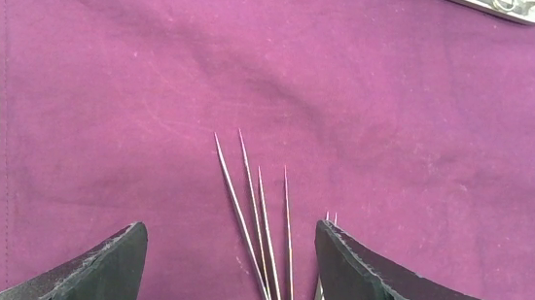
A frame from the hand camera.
gripper approach offset of the purple cloth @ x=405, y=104: 13 cm
the purple cloth horizontal offset from tool tip: 12 cm to the right
